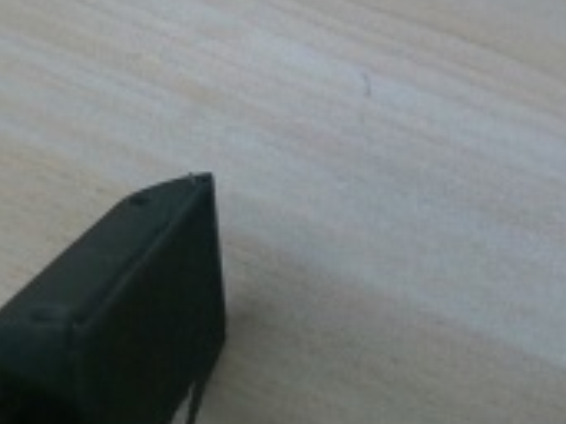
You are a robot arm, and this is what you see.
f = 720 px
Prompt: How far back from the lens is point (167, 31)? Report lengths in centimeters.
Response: 13.6

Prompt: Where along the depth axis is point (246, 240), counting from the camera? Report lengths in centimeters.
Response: 11.4

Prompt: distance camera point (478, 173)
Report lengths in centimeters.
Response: 11.1

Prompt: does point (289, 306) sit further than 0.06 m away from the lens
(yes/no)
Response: Yes.

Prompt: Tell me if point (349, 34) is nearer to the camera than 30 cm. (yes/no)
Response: Yes.

